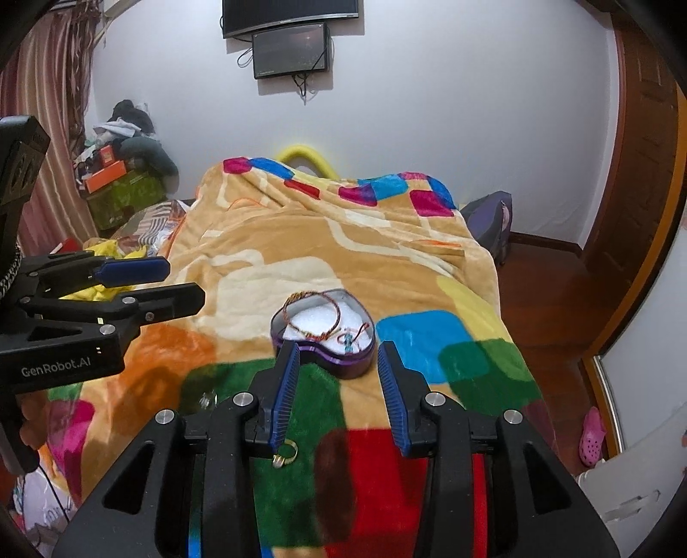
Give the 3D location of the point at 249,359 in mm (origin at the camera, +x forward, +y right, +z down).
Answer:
(256, -87, 77)

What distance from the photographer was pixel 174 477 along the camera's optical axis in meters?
0.05

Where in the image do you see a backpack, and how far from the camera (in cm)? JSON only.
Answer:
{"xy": [490, 223], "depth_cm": 117.6}

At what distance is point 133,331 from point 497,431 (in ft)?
0.49

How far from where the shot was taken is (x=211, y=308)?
0.32 m

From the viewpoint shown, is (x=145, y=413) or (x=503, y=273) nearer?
(x=145, y=413)

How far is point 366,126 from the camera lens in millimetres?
1227

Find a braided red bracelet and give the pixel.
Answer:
(316, 316)

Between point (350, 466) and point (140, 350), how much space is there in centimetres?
23.0

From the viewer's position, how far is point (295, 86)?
3.649 ft

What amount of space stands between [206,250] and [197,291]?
319mm

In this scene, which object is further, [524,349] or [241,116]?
[241,116]

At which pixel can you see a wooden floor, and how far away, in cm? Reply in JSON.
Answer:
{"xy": [550, 309], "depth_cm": 105.2}

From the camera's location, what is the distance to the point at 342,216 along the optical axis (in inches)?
24.74

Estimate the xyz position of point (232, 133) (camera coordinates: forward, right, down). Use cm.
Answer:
(131.3, -60.3, -89.5)

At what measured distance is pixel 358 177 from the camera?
56.01 inches

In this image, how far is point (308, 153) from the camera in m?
1.33

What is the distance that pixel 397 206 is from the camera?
2.285ft

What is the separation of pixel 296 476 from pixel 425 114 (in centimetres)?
150.5

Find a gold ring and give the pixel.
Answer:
[287, 454]

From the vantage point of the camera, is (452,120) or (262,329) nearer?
(262,329)
